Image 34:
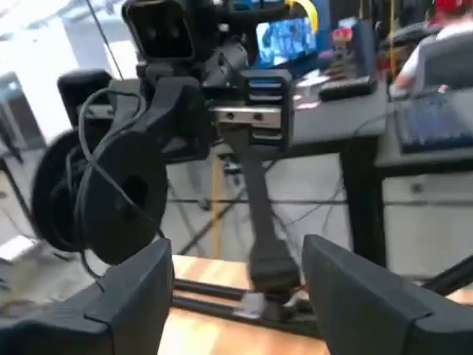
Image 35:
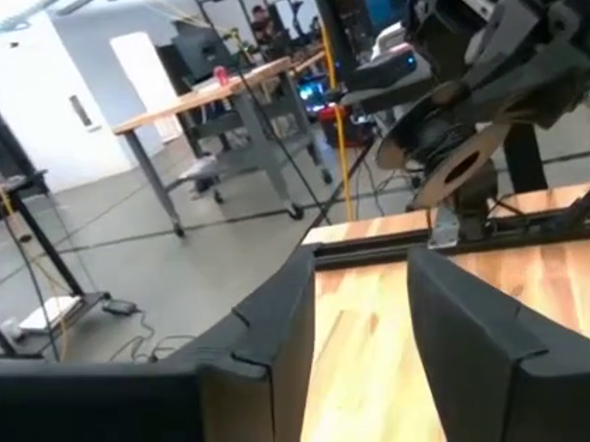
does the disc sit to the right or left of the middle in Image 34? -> left
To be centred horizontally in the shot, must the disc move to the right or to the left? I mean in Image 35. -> left
